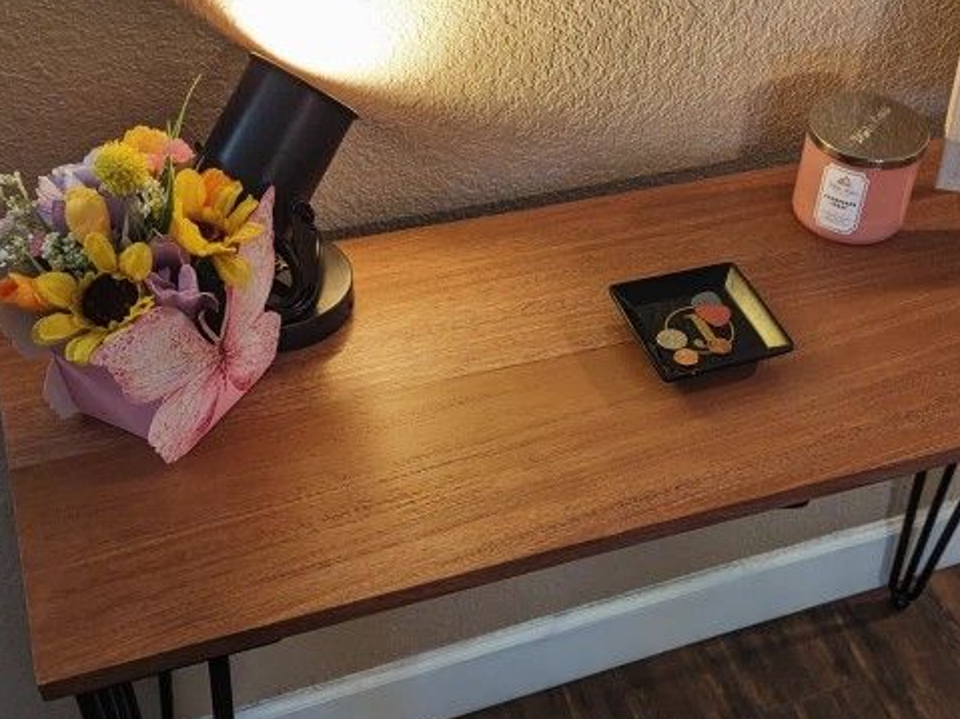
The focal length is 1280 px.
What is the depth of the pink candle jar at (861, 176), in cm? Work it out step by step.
Edges: (876, 92), (838, 243)
Physical size: about 15.9 cm
Apparent size = sqrt((876 - 838)^2 + (243 - 92)^2) = 156 px
Depth = focal length * physical size / apparent size = 1280 * 15.9 / 156 = 130.5 cm
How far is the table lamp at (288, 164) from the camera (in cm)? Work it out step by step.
Edges: (284, 70), (280, 350)
Physical size: about 23.8 cm
Apparent size = sqrt((284 - 280)^2 + (350 - 70)^2) = 280 px
Depth = focal length * physical size / apparent size = 1280 * 23.8 / 280 = 108.8 cm
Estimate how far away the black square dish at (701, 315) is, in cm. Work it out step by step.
Edges: (610, 288), (792, 349)
Physical size: about 18.5 cm
Apparent size = sqrt((792 - 610)^2 + (349 - 288)^2) = 192 px
Depth = focal length * physical size / apparent size = 1280 * 18.5 / 192 = 123.3 cm
